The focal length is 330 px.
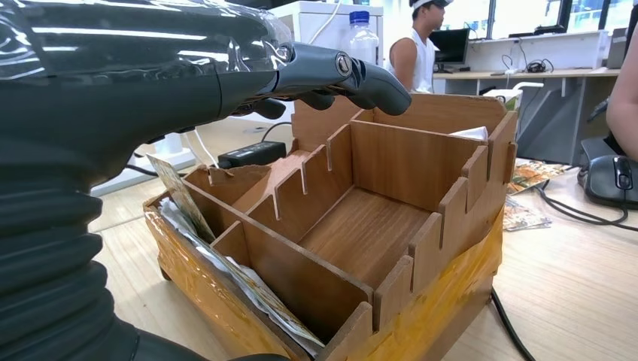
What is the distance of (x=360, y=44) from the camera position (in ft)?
1.559

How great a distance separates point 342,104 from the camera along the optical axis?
0.251 meters

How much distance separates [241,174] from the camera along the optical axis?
279 millimetres

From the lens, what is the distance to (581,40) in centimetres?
169.0

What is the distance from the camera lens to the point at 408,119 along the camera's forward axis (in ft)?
0.695
